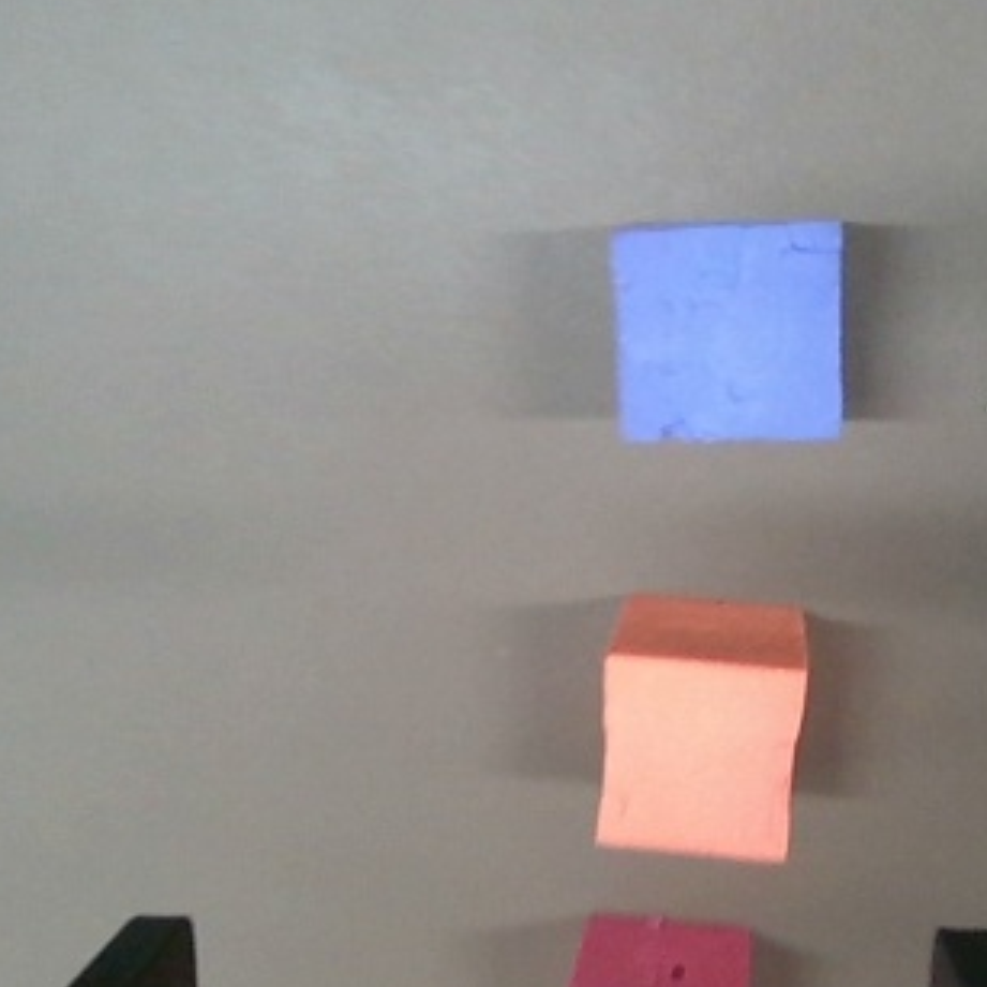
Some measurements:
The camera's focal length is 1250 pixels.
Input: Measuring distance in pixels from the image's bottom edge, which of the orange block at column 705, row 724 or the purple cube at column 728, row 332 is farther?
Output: the purple cube
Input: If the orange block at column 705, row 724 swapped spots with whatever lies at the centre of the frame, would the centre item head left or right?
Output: right
